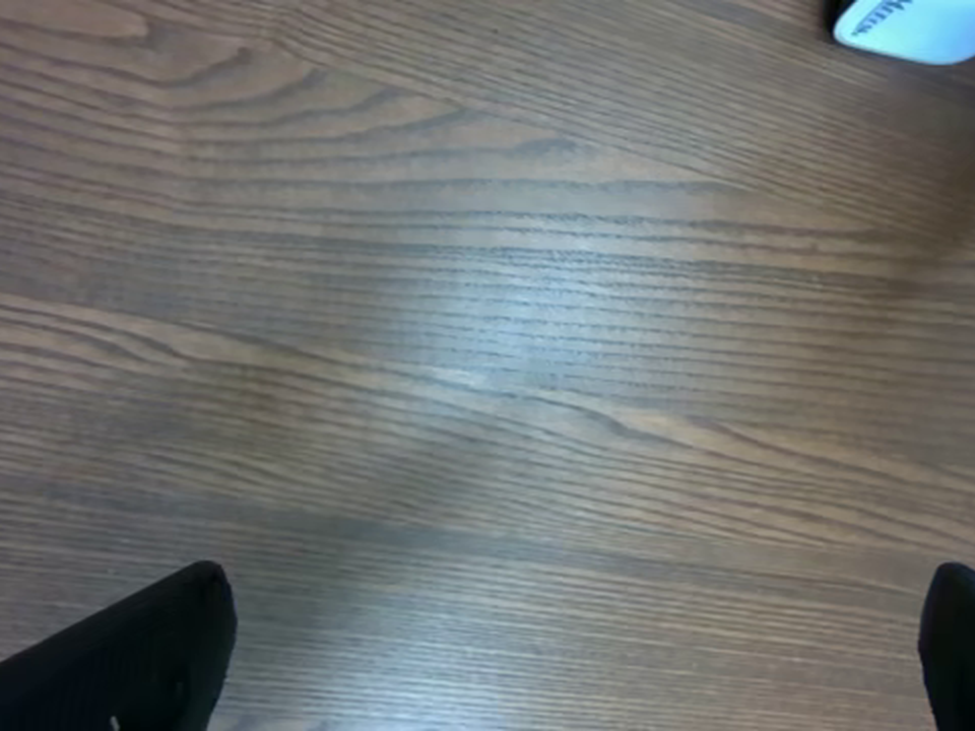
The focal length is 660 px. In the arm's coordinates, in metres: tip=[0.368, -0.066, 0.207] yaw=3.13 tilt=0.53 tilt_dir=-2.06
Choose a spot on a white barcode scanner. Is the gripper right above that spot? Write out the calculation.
White barcode scanner: pixel (931, 31)
Where the gripper would land: (439, 442)
Gap right in the image ≈ 0.236 m
Gap up in the image ≈ 0.207 m
Image right, in the arm's axes = (cos(yaw), sin(yaw)) = (cos(3.13), sin(3.13)) = (-1.000, 0.012)
Image up, in the arm's axes = (-sin(yaw), cos(yaw)) = (-0.012, -1.000)
Move = gap right · image right + gap up · image up = 0.236 · (-1.000, 0.012) + 0.207 · (-0.012, -1.000) = (-0.238, -0.204) m
Goal = tip + move = (0.368, -0.066) + (-0.238, -0.204) = (0.130, -0.270) m
Distance to move = √((-0.238)² + (-0.204)²) = 0.313 m
Lined up (within 0.02 m)? 0.313 ≥ 0.02, so no
